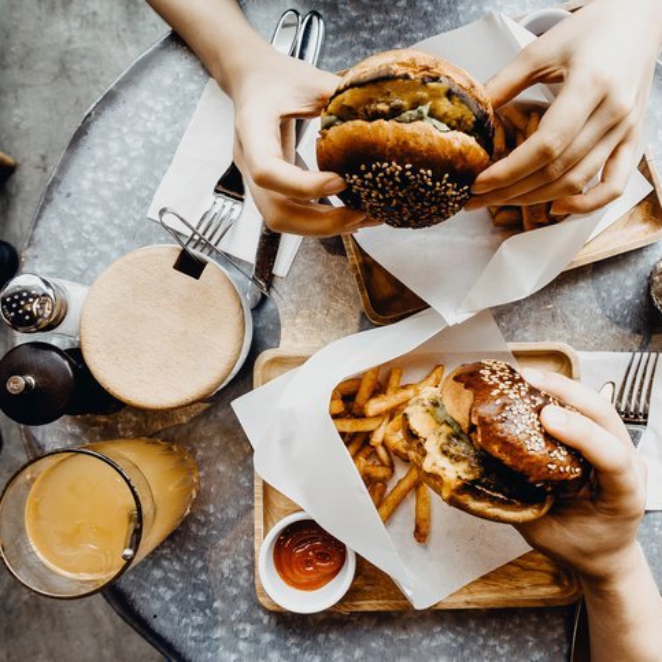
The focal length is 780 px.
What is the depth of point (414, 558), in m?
0.545
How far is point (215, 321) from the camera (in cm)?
52.9
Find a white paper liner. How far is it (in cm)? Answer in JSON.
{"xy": [335, 474], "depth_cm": 52.4}
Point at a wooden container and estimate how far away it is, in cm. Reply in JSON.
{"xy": [374, 581], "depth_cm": 55.5}
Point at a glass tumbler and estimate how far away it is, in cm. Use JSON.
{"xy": [92, 513], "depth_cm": 52.3}
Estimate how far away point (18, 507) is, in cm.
50.7
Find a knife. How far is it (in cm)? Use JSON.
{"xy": [306, 54], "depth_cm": 55.1}
